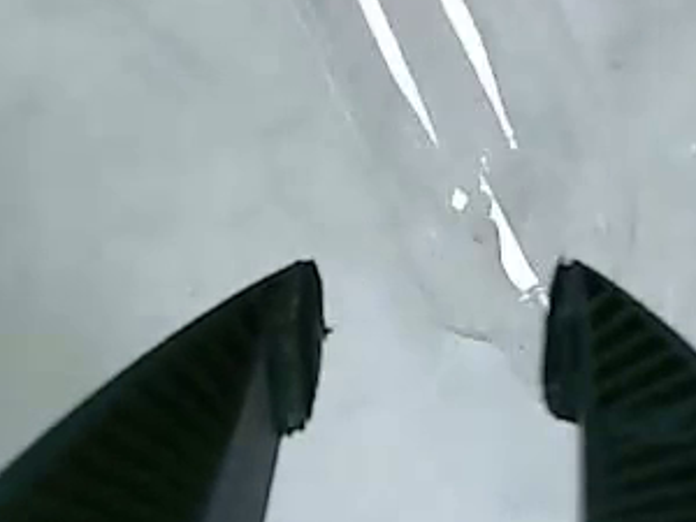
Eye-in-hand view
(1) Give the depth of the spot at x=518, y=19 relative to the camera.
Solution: 18.7 centimeters
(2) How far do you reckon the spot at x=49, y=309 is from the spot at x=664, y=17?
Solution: 12.9 centimeters
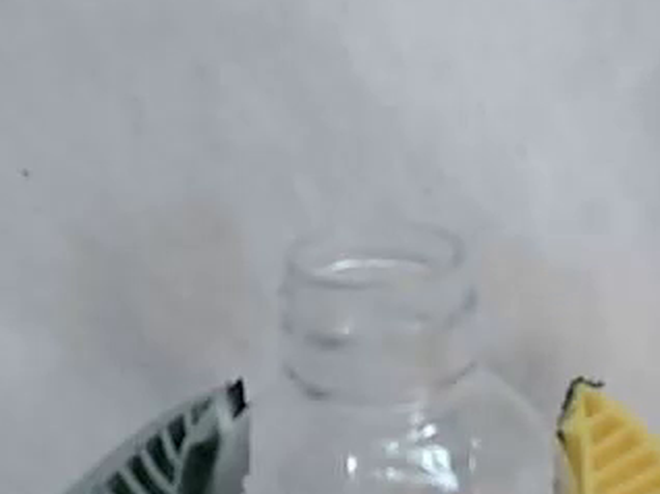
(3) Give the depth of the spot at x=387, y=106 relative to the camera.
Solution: 12.0 centimeters
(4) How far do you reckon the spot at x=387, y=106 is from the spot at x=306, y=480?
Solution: 4.7 centimeters
